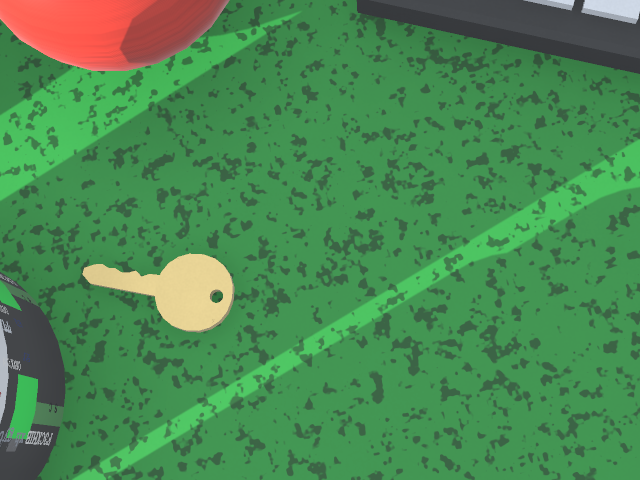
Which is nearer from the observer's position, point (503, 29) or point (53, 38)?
point (53, 38)

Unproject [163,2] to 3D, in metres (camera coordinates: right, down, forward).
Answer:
(-0.041, -0.063, 0.252)

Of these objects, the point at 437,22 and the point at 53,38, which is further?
the point at 437,22

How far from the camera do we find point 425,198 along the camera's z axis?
288 mm

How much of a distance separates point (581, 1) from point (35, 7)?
156 millimetres

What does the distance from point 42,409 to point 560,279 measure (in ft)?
0.495

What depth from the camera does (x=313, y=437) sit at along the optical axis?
27.4cm

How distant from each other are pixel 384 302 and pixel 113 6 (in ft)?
0.369

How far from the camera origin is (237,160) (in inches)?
11.60

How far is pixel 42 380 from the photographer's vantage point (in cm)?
25.7

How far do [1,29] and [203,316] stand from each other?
0.118 metres

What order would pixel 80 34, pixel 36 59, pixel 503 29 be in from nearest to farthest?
pixel 80 34, pixel 503 29, pixel 36 59

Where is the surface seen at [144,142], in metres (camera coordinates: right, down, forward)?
(-0.055, -0.030, 0.298)

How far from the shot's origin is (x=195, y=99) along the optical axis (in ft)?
0.985

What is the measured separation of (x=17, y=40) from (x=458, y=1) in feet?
0.463

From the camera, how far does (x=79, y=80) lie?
11.97 inches

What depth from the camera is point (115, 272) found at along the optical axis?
28.6 centimetres

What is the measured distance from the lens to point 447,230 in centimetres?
28.5

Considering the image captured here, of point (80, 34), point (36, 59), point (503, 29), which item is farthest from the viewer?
point (36, 59)

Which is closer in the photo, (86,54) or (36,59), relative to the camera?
(86,54)

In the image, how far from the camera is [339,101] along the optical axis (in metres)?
0.297

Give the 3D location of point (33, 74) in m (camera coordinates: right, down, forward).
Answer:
(-0.092, -0.053, 0.306)

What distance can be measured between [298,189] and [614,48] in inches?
4.03
